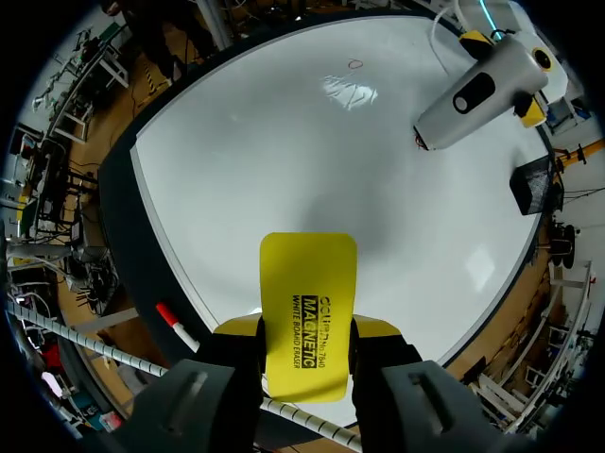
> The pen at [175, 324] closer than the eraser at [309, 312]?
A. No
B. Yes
A.
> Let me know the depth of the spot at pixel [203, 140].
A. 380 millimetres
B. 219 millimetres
B.
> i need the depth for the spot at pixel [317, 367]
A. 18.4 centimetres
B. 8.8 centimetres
B.
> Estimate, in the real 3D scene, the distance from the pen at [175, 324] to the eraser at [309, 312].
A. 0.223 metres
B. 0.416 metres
A.
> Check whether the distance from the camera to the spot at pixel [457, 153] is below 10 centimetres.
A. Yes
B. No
B.
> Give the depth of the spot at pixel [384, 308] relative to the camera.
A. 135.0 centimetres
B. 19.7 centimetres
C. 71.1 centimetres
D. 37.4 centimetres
B.
